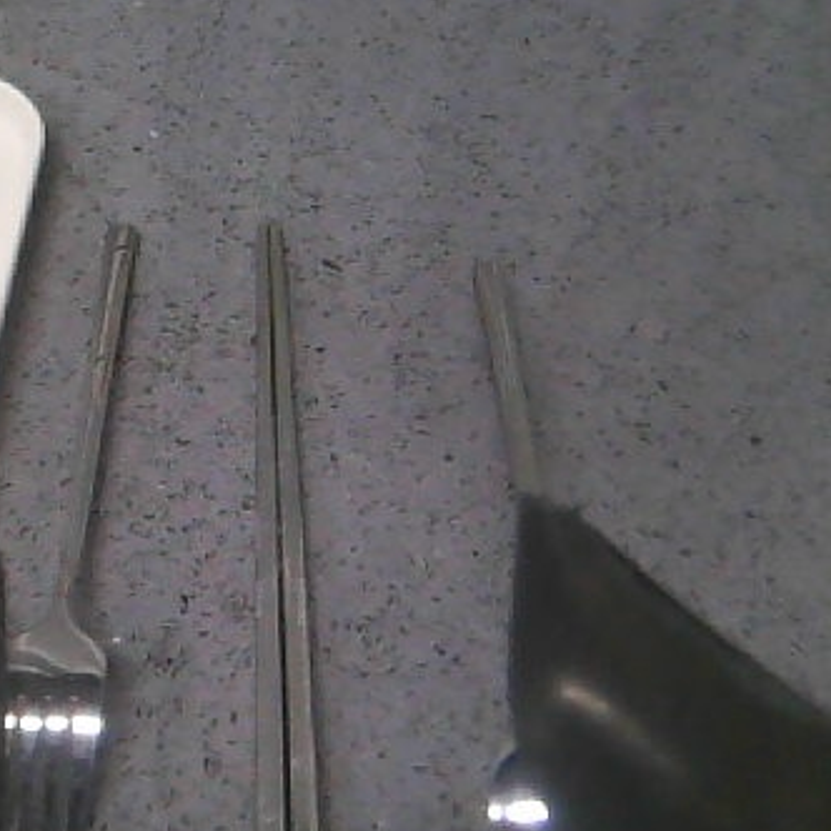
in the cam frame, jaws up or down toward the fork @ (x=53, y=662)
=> I'd say down.
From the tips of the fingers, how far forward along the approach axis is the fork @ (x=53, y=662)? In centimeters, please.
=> Something like 13.8 cm.
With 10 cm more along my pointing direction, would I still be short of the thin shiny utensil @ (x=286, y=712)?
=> Yes
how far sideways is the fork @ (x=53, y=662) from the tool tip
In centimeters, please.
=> About 4.7 cm left, I think.
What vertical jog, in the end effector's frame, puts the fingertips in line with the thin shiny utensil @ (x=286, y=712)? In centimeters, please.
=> It's 11.6 cm down.
